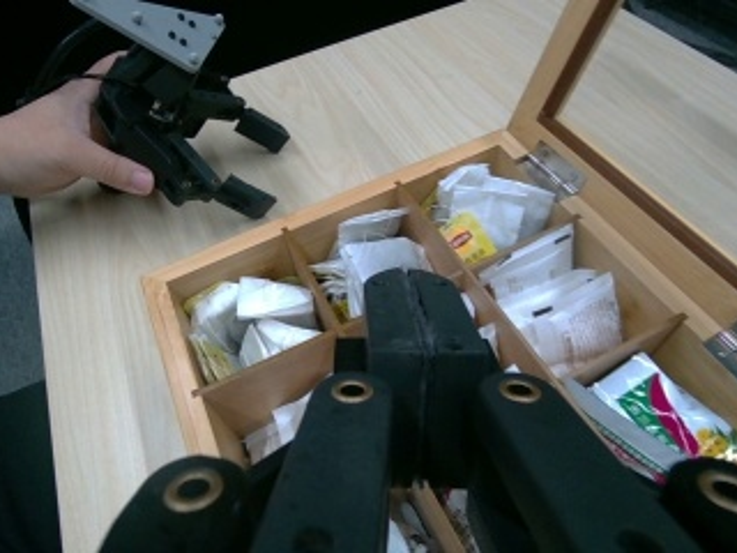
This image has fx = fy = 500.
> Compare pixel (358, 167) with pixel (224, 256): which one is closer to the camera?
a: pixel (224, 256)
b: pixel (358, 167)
a
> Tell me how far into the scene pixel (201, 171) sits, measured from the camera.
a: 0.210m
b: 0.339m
b
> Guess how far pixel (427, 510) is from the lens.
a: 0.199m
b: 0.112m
a
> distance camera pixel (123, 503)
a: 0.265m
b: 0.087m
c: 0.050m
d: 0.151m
a
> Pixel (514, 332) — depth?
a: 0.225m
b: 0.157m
a
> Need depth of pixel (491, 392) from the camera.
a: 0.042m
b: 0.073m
b
